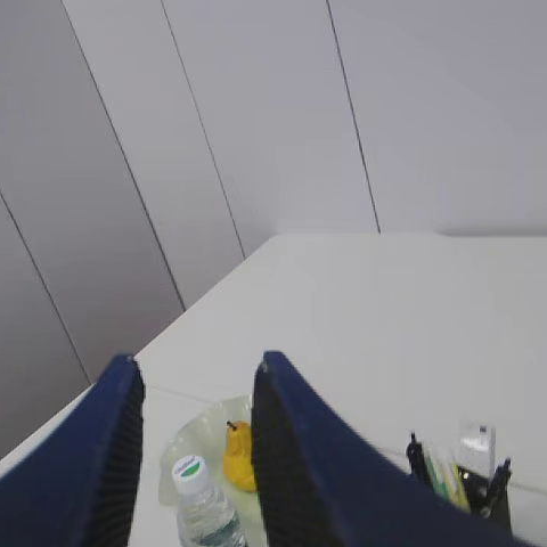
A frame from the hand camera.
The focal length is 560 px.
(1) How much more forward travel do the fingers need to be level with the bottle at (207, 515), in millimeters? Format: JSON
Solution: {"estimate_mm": 260}
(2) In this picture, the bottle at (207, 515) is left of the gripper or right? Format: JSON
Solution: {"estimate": "right"}
